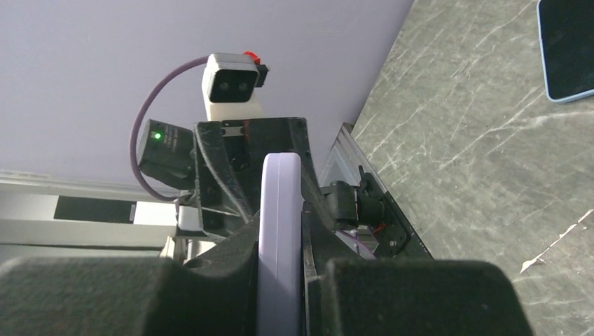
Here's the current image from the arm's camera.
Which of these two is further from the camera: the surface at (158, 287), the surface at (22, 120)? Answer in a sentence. It's the surface at (22, 120).
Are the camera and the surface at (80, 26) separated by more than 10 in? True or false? True.
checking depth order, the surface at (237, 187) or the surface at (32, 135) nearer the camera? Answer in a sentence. It's the surface at (237, 187).
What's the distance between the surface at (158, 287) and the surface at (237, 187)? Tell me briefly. About 8.5 in.
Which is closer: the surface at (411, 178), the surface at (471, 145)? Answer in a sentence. That would be the surface at (471, 145).
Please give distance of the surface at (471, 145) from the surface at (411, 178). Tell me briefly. Approximately 5.3 in.
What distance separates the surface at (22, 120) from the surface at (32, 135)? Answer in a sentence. My estimate is 1.5 in.
